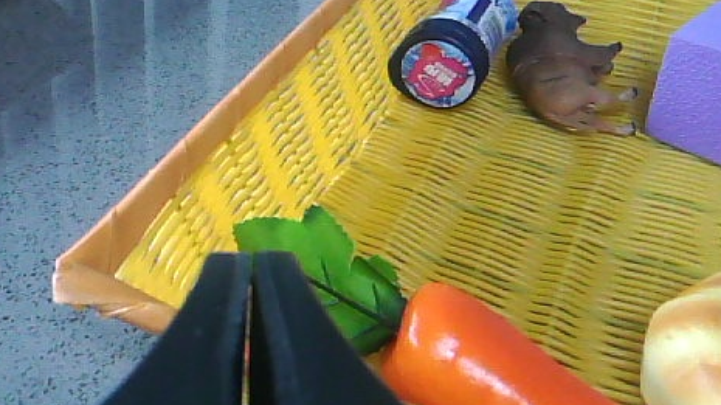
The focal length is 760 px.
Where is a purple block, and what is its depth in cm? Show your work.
Location: (714, 87)
Opposite edges: (697, 16), (697, 155)
Size in the image = 155 - 16 = 139 px
Physical size ≈ 6.9 cm
Depth = focal length * physical size / size in the image = 760 * 6.9 / 139 = 37.7 cm
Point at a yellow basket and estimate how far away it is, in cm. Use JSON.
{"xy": [224, 126], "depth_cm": 29.3}
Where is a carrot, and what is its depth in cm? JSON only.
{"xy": [534, 394], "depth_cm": 21.9}
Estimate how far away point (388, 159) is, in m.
0.384
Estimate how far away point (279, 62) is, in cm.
32.9
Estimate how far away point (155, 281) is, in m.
0.250
